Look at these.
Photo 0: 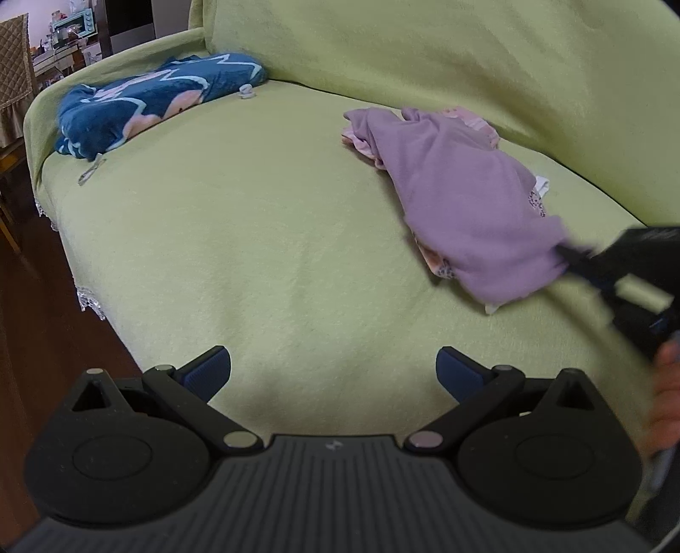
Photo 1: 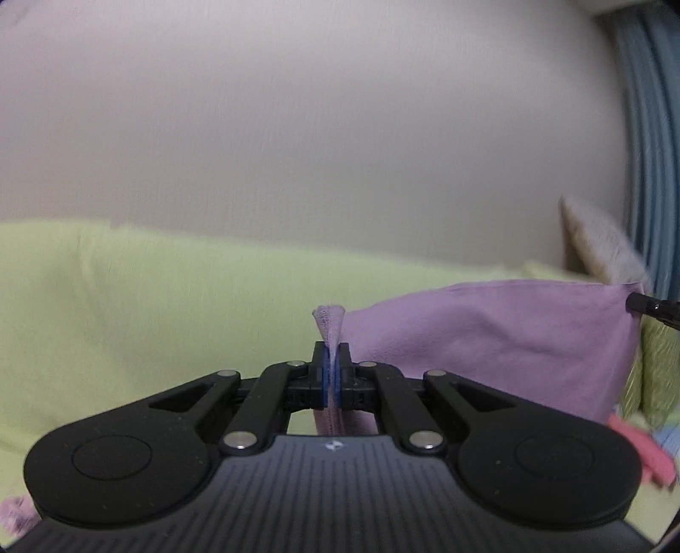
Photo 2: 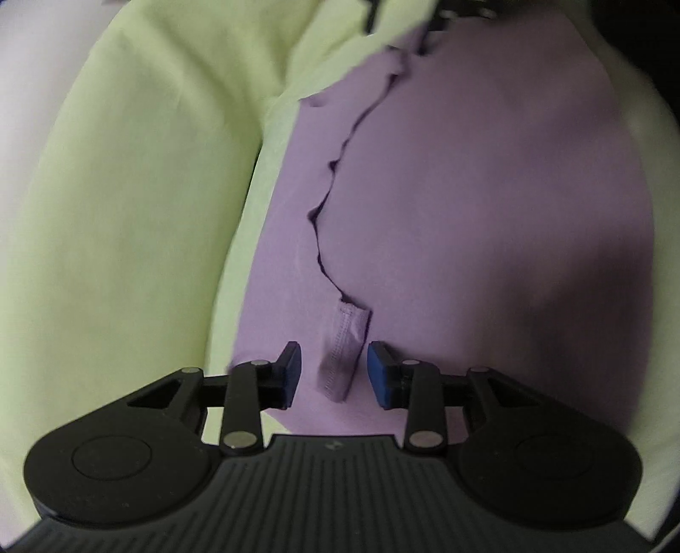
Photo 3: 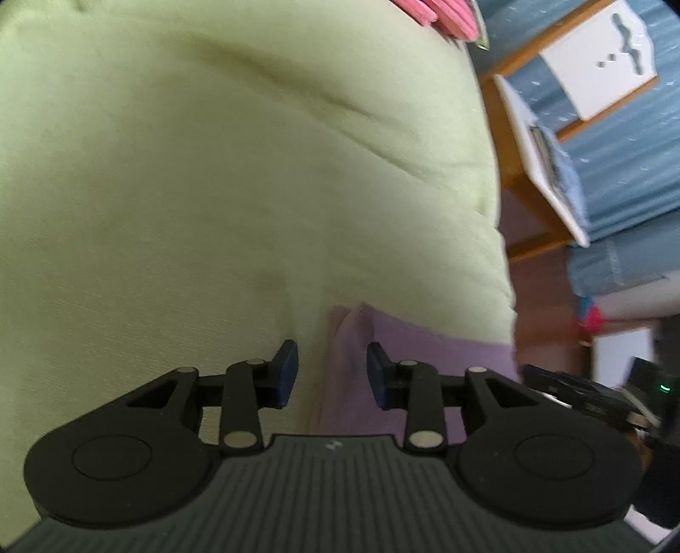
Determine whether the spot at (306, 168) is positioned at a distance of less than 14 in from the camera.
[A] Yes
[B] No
A
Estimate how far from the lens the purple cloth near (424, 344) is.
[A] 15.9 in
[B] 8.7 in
B
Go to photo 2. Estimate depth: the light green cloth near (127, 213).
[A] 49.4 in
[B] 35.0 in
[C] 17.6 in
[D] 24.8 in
C
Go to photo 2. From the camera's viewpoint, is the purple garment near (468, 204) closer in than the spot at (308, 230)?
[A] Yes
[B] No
A
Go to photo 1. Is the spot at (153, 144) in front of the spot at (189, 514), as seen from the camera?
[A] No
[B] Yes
A
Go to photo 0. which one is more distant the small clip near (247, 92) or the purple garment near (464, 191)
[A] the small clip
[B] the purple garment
A
